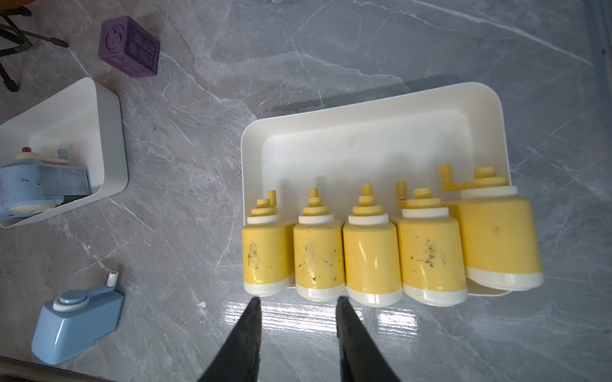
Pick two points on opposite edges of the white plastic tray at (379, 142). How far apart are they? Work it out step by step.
Actual span: about 27.2 cm
Edges: (242, 182), (504, 135)
Span in the image = sqrt((504 - 242)^2 + (182 - 135)^2) = 266 px
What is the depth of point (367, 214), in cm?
18.8
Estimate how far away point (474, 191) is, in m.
0.17
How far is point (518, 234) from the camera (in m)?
0.15
